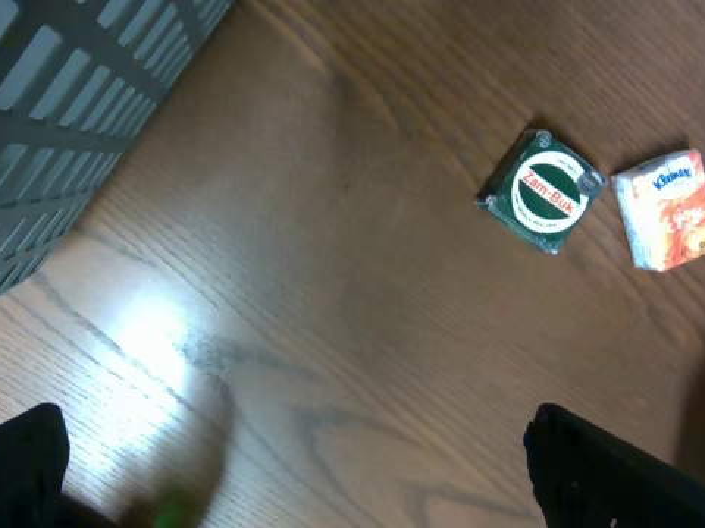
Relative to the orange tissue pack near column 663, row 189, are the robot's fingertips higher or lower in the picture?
Lower
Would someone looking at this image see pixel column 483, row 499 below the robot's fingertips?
Yep
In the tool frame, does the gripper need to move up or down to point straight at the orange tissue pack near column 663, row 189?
down
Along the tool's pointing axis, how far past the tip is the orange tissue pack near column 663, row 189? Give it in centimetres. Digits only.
24.1
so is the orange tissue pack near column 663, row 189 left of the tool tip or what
Nope
